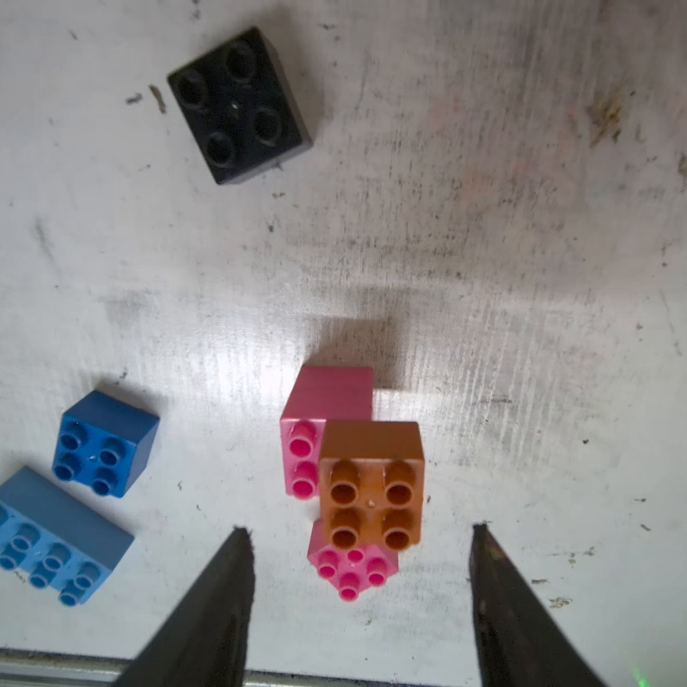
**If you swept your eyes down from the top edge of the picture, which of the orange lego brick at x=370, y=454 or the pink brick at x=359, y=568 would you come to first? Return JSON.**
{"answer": "the orange lego brick"}

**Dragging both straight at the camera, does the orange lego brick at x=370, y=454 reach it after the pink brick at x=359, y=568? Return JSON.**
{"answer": "no"}

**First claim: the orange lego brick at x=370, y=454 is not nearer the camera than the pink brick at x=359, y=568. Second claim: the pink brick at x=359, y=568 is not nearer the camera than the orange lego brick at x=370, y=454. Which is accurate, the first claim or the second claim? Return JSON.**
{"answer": "the second claim"}

